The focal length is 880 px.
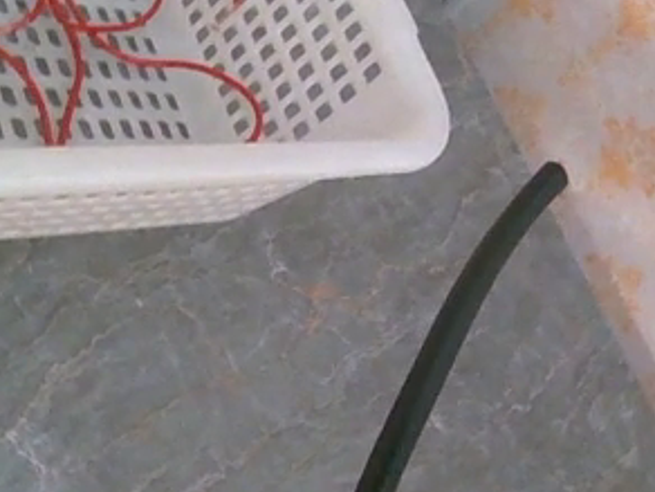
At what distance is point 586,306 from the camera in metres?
0.520

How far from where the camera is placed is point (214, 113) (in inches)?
15.92

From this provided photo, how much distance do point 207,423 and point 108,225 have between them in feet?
0.278

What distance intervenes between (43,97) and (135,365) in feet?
0.387

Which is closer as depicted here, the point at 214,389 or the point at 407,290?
the point at 214,389

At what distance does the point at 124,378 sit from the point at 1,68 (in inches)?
5.38

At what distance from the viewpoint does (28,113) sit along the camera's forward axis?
356mm

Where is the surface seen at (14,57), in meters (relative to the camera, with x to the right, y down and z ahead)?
(-0.123, -0.074, 0.349)

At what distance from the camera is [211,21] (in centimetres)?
41.1

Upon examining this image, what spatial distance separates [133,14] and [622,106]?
326 mm

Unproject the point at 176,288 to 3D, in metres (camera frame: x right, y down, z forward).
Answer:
(-0.062, 0.018, 0.362)

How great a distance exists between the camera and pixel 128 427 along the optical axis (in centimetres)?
32.0

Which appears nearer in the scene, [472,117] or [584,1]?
[472,117]

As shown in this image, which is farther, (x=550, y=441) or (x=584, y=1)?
(x=584, y=1)

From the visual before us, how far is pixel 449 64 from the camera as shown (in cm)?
56.9

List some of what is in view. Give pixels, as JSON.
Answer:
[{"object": "black cable", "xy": [438, 383]}]

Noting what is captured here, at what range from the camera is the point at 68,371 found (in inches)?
12.52

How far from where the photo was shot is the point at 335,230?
1.416 feet
